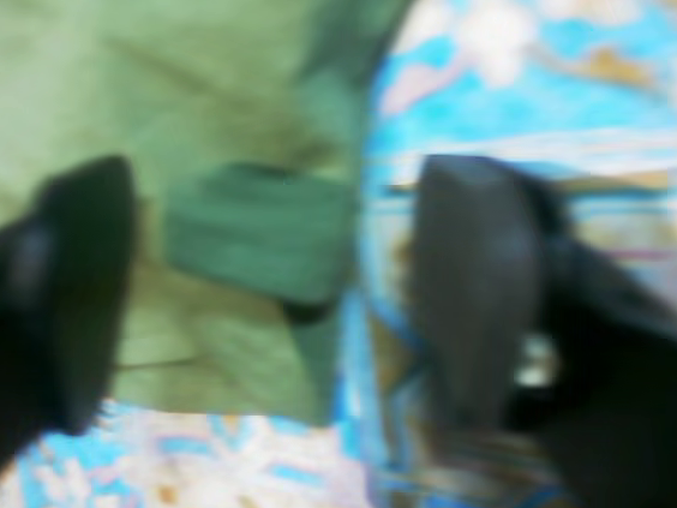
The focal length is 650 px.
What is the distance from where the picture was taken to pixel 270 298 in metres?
0.158

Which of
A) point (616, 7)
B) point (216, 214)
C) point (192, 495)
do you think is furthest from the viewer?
point (192, 495)

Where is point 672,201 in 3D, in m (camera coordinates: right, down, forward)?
(0.056, -0.009, 0.113)

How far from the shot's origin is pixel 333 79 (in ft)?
0.441

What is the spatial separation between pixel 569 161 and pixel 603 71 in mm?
16

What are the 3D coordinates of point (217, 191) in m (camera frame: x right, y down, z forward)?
(-0.029, -0.015, 0.154)

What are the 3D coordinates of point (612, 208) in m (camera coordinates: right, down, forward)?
(0.048, -0.008, 0.119)

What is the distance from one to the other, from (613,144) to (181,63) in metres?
0.092

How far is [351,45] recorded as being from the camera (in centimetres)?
13.2

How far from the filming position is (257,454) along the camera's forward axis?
7.13 inches

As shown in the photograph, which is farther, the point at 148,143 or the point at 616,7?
the point at 148,143

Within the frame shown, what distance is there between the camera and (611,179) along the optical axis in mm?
118

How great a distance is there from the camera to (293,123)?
0.455 ft

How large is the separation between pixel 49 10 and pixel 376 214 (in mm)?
106

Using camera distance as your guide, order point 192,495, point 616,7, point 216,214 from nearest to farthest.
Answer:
point 616,7
point 216,214
point 192,495

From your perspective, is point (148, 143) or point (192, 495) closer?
point (148, 143)

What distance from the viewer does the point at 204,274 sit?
0.164 metres

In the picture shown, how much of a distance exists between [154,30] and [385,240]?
0.235 feet

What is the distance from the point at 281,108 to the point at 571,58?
0.058 m

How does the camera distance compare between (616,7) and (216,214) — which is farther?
(216,214)

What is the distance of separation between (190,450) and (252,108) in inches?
4.33

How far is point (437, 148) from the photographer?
13.3 centimetres

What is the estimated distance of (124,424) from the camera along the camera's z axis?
8.38 inches
